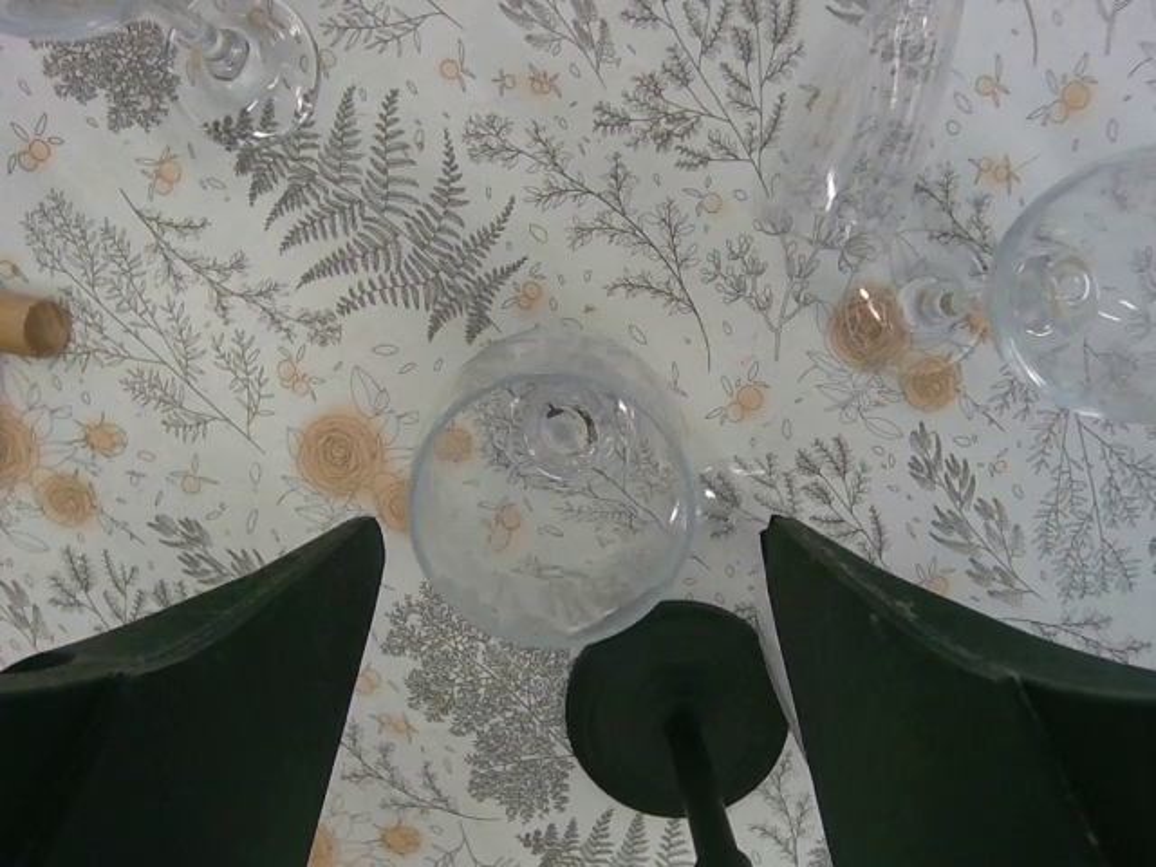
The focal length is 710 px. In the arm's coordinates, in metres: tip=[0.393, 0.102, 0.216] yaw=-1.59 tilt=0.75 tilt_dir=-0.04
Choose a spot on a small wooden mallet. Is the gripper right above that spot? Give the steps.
Small wooden mallet: pixel (33, 324)
Spot straight below the gripper: (572, 431)
Error right in the image ≈ -0.246 m
Error up in the image ≈ 0.051 m
Image right, in the arm's axes = (cos(yaw), sin(yaw)) = (cos(-1.59), sin(-1.59)) = (-0.019, -1.000)
Image up, in the arm's axes = (-sin(yaw), cos(yaw)) = (1.000, -0.019)
Move = error right × image right + error up × image up = -0.246 × (-0.019, -1.000) + 0.051 × (1.000, -0.019) = (0.056, 0.245) m
New position = tip + move = (0.393, 0.102) + (0.056, 0.245) = (0.449, 0.347) m
Length of the move = √(0.056² + 0.245²) = 0.251 m
Lined up (within 0.02 m)? 0.251 ≥ 0.02, so no
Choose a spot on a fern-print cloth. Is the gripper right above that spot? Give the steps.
Fern-print cloth: pixel (512, 167)
Spot straight below the gripper: (572, 431)
Error right in the image ≈ -0.028 m
Error up in the image ≈ 0.123 m
Image right, in the arm's axes = (cos(yaw), sin(yaw)) = (cos(-1.59), sin(-1.59)) = (-0.019, -1.000)
Image up, in the arm's axes = (-sin(yaw), cos(yaw)) = (1.000, -0.019)
Move = error right × image right + error up × image up = -0.028 × (-0.019, -1.000) + 0.123 × (1.000, -0.019) = (0.124, 0.026) m
New position = tip + move = (0.393, 0.102) + (0.124, 0.026) = (0.517, 0.128) m
Length of the move = √(0.124² + 0.026²) = 0.127 m
Lined up (within 0.02 m)? 0.127 ≥ 0.02, so no
